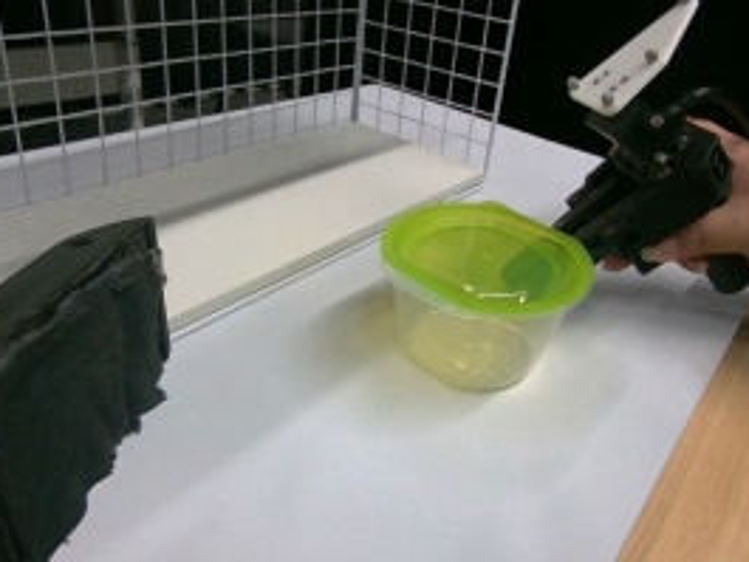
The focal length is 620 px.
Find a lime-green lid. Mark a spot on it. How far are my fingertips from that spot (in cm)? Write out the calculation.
Where the fingertips would meet: pixel (456, 264), depth ≈ 11.4 cm
Lime-green lid: pixel (484, 258), depth ≈ 34.0 cm
Ahead = object depth − fingertip depth = 34.0 − 11.4 = 22.6 cm
Right of the fingertips ≈ 3.5 cm
Down from the fingertips ≈ 1.2 cm
Straight-line distance = √(ahead² + right² + down²) = √(22.6² + 3.5² + 1.2²) = 22.9 cm
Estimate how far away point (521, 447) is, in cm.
27.7
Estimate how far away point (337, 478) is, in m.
0.251
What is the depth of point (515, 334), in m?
0.283
